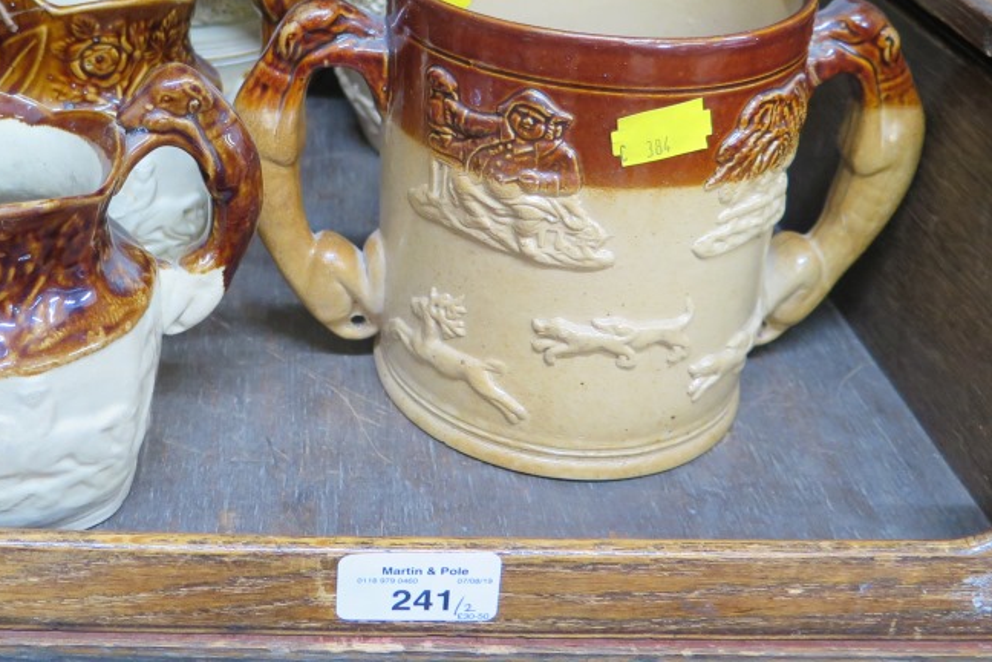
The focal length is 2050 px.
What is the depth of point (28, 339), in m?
0.650
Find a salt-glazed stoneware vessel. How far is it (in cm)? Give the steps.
Pixel: (580, 178)
Edges: (283, 267), (910, 78)
Span in the image = √((910 − 283)² + (267 − 78)²) = 655 px
Real span ≈ 22.5 cm
Depth = focal length × real span / span in the image = 2050 × 22.5 / 655 = 70.4 cm
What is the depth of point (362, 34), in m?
0.733
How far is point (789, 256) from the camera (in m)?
0.752
